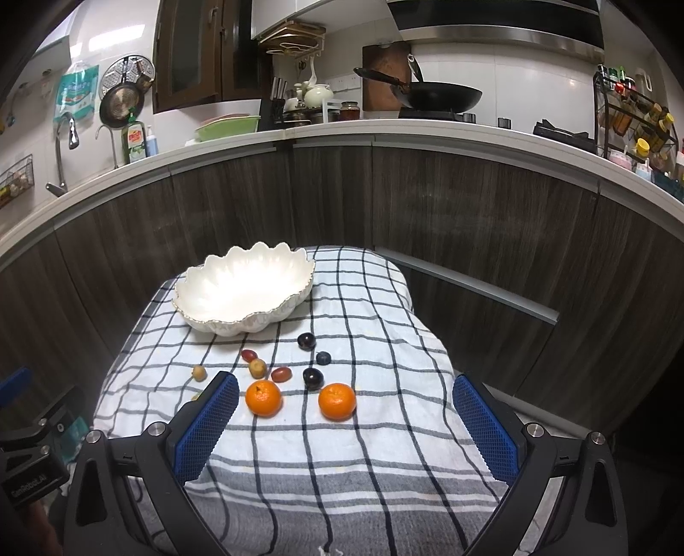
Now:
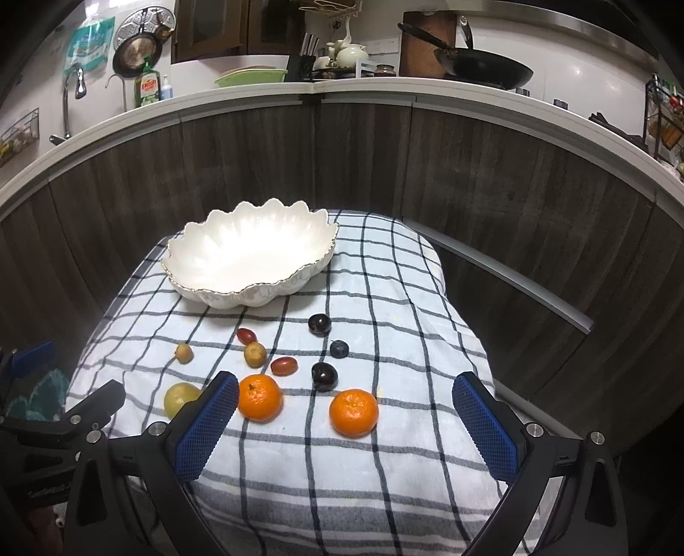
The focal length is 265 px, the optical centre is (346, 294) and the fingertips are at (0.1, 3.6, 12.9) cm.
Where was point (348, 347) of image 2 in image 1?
[330, 356]
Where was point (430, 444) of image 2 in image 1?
[398, 419]
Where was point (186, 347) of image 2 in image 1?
[200, 368]
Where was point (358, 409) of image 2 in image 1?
[338, 396]
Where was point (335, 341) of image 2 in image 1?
[319, 352]
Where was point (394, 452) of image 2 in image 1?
[371, 428]
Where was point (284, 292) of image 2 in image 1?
[276, 319]
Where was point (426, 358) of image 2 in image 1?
[393, 358]
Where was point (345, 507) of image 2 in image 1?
[337, 473]
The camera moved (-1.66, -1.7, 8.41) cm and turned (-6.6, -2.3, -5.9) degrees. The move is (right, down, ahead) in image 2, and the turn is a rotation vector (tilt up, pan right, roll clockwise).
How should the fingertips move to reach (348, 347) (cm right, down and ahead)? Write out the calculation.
Match in image 1: (330, 356)
Lens distortion: small
Without the rotation = (330, 356) rotated by (6.6, 2.3, 5.9) degrees = (336, 323)
Disparity in y = 323 − 347 = -24 px
Pixels from centre = 323 − 294 = 29 px
Depth = (focal length × move down − pixels from centre × move ahead) ÷ disparity = (265 × (-1.7) − 29 × 8.41) ÷ (-24) = (-450.5 − 243.89) ÷ (-24) = -694.39 ÷ (-24) = 28.9 cm
Right of the camera = (x − centre x) × depth ÷ focal length = (348 − 346) × 28.9 ÷ 265 = 0.2 cm
Down from the camera = (y − centre y) × depth ÷ focal length = (347 − 294) × 28.9 ÷ 265 = 5.8 cm
Offset = (right, down, depth) − fingertips = (0.2, 5.8, 28.9) − (0.1, 3.6, 12.9) = (0.1, 2.2, 16.0) cm
Would the fingertips close on that exact spot? no
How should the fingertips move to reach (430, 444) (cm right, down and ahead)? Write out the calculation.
Match in image 1: (398, 419)
Lens distortion: too large to triangulate
Depth ≈ 19.5 cm
Right of the camera ≈ 7.4 cm
Down from the camera ≈ 13.0 cm
Offset = (right, down, depth) − fingertips = (7.4, 13.0, 19.5) − (0.1, 3.6, 12.9) = (7.3, 9.4, 6.6) cm
Would the fingertips close on that exact spot? no
